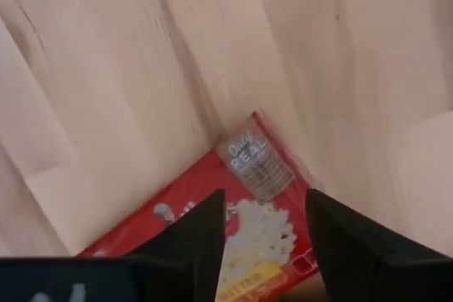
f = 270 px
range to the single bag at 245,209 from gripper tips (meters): 0.048
